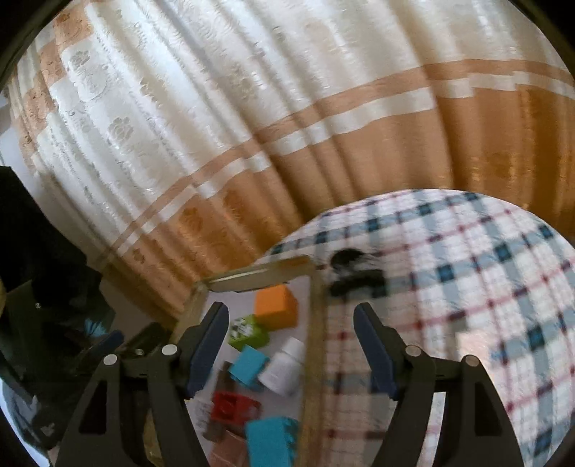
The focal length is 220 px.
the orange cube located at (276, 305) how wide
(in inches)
2.1 inches
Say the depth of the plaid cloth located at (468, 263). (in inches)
7.5 inches
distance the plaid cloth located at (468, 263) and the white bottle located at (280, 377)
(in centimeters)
23.3 centimeters
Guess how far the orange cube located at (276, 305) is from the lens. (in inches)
9.3 inches
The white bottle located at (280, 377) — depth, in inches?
6.9 inches
